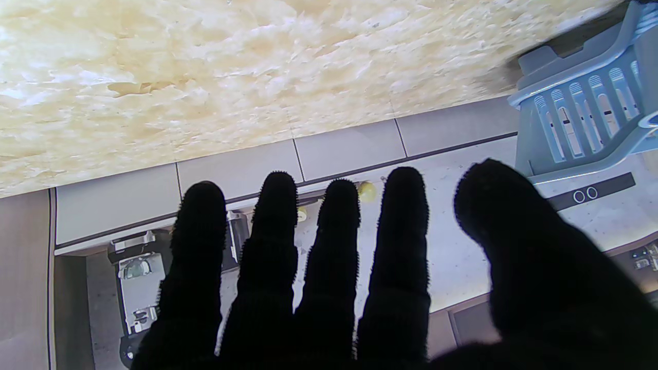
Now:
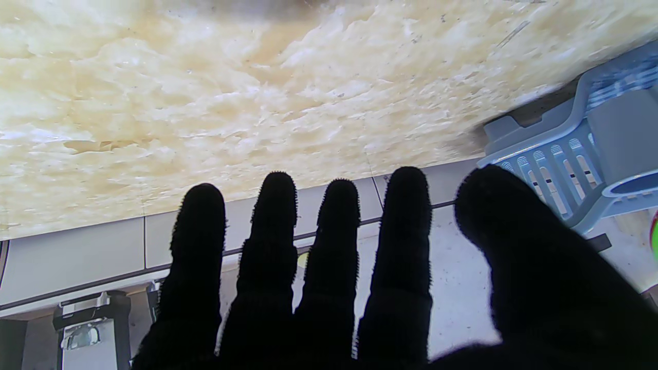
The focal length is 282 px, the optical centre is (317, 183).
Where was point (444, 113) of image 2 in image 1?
[480, 43]
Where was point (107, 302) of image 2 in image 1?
[153, 239]
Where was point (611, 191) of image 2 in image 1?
[649, 121]
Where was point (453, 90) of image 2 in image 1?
[492, 16]
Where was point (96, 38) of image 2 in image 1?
out of view
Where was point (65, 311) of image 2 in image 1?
[117, 247]
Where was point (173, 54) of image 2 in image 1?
out of view
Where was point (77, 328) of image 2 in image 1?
[130, 261]
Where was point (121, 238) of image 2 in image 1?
[158, 183]
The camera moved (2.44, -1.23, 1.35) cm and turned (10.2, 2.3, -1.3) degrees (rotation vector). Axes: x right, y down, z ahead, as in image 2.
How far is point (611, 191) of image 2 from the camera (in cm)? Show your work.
In image 1: (649, 121)
Lens distortion: too large to triangulate
Depth ≈ 32.3 cm
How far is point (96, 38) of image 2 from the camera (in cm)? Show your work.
In image 1: out of view, so can't triangulate
Depth ≈ 16.3 cm
